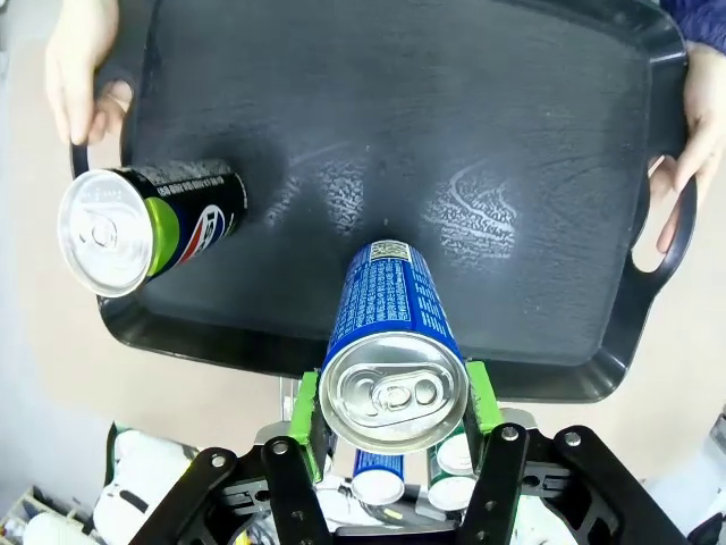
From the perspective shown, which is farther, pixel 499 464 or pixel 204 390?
pixel 204 390

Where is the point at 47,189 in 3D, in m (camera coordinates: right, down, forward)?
(-0.433, -0.122, 0.439)

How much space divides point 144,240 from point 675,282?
550mm

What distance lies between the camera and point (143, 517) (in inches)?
21.91

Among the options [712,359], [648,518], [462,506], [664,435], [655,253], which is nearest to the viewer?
[648,518]

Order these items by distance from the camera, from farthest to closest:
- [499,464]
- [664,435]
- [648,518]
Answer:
[664,435]
[499,464]
[648,518]

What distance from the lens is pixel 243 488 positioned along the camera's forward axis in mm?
97

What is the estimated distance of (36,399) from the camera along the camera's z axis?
1775 millimetres

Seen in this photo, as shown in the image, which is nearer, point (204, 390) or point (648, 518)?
point (648, 518)

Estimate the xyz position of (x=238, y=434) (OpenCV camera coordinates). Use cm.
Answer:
(-17.4, 22.0, 53.4)

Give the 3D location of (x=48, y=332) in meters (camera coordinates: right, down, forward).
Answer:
(-0.501, 0.086, 0.518)

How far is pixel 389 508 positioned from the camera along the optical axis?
69.3cm

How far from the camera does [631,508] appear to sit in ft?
0.22

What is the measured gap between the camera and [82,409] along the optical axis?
0.56m

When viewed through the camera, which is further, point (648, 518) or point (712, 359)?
point (712, 359)

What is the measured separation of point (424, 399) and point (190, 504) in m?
0.08

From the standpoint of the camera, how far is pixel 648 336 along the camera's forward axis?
1.440ft

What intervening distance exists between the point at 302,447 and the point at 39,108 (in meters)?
0.59

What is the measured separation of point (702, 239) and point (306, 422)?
532 mm

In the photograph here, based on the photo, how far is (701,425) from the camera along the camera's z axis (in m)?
0.48

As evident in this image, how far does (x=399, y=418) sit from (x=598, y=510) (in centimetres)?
6.9

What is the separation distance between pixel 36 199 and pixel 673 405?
3.199 feet

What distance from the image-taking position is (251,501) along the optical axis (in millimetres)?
101
